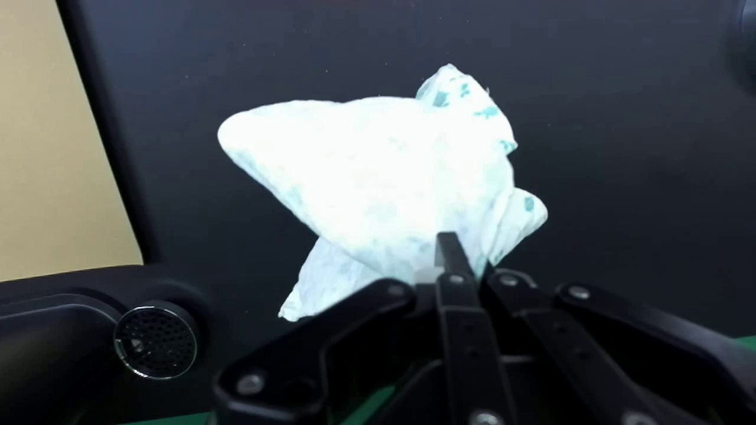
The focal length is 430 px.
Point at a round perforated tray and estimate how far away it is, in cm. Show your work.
Pixel: (156, 340)
Edges: (113, 337), (198, 343)
Size in the image = √((198 - 113)² + (343 - 337)²) = 85 px
Actual size ≈ 9.5 cm
Depth = focal length · actual size / size in the image = 430 · 9.5 / 85 = 48.1 cm
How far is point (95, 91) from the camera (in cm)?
42.2
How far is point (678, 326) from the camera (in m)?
0.106
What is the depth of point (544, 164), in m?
0.449
